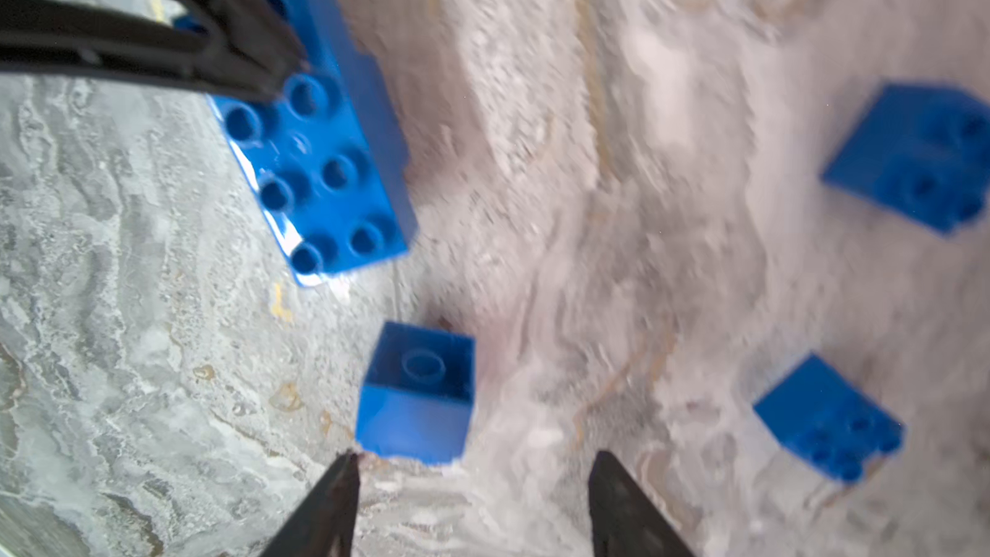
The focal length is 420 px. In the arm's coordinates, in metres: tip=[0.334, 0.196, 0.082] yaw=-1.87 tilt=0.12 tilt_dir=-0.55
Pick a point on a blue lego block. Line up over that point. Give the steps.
Blue lego block: at (420, 380)
Going straight down, the gripper lands at: (468, 401)
Offset right in the image ≈ -0.014 m
Offset up in the image ≈ 0.004 m
Image right, in the arm's axes = (cos(yaw), sin(yaw)) = (cos(-1.87), sin(-1.87)) = (-0.295, -0.956)
Image up, in the arm's axes = (-sin(yaw), cos(yaw)) = (0.956, -0.295)
Move = offset right * image right + offset up * image up = -0.014 * (-0.295, -0.956) + 0.004 * (0.956, -0.295) = (0.008, 0.012) m
Goal = tip + move = (0.334, 0.196) + (0.008, 0.012) = (0.342, 0.208) m
Distance to move = sqrt(0.008^2 + 0.012^2) = 0.014 m
Lined up to begin with (within 0.02 m)? 0.014 < 0.02, so yes
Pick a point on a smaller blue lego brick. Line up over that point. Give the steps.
Smaller blue lego brick: at (824, 421)
Going straight down, the gripper lands at: (468, 401)
Offset right in the image ≈ 0.129 m
Offset up in the image ≈ -0.027 m
Image right, in the arm's axes = (cos(yaw), sin(yaw)) = (cos(-1.87), sin(-1.87)) = (-0.295, -0.956)
Image up, in the arm's axes = (-sin(yaw), cos(yaw)) = (0.956, -0.295)
Move = offset right * image right + offset up * image up = 0.129 * (-0.295, -0.956) + (-0.027) * (0.956, -0.295) = (-0.064, -0.115) m
Goal = tip + move = (0.334, 0.196) + (-0.064, -0.115) = (0.270, 0.081) m
Distance to move = sqrt((-0.064)^2 + (-0.115)^2) = 0.132 m
Lined up to begin with (within 0.02 m)? 0.132 >= 0.02, so no
